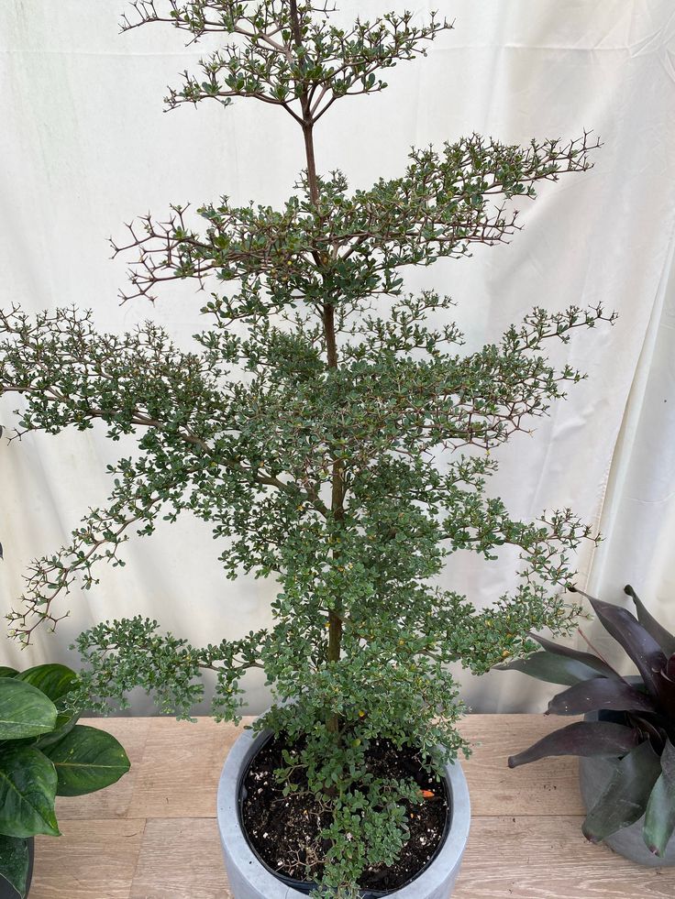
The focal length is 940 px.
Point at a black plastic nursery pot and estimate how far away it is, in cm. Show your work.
Position in the image: (311, 884)
Endpoints: (239, 820), (432, 862)
Span in the image = sqrt((432 - 239)**2 + (862 - 820)**2) = 198 px
Actual span ~ 24.8 cm
Depth = focal length * actual span / span in the image = 940 * 24.8 / 198 = 117.7 cm
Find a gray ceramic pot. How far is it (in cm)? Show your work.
Position in the image: (274, 888)
Endpoints: (219, 826), (463, 851)
Span in the image = sqrt((463 - 219)**2 + (851 - 826)**2) = 245 px
Actual span ~ 31.4 cm
Depth = focal length * actual span / span in the image = 940 * 31.4 / 245 = 120.5 cm
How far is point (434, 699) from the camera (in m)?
1.050
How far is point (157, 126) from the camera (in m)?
1.347
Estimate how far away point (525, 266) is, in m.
1.424
